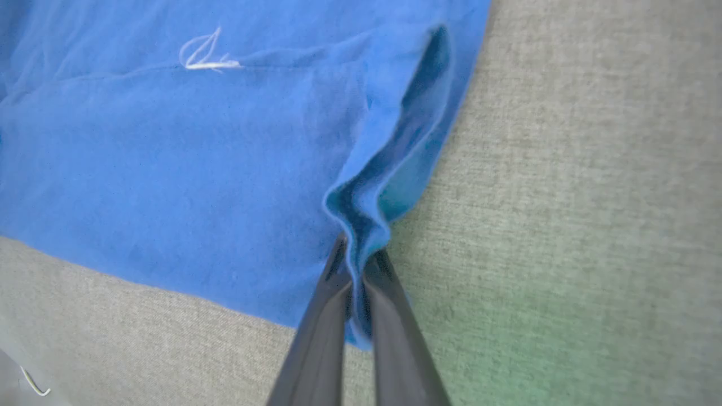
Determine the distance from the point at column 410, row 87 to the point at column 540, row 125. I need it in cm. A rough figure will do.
4
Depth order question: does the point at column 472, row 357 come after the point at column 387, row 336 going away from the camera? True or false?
True
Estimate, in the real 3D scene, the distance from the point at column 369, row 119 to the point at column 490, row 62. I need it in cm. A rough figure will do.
4
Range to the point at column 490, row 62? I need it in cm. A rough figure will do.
9
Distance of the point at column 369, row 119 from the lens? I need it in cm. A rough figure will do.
9
